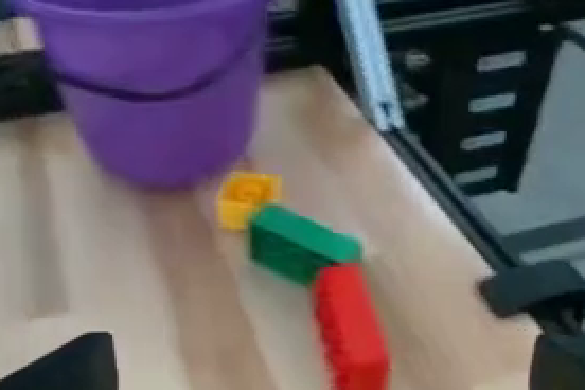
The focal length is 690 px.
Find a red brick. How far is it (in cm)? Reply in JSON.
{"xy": [350, 331], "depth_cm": 31.7}
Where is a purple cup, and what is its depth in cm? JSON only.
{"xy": [149, 39], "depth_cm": 34.6}
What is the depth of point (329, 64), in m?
0.57
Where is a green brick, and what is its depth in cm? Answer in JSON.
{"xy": [306, 242], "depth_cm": 36.4}
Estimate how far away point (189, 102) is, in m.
0.39
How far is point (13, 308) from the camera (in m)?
0.38
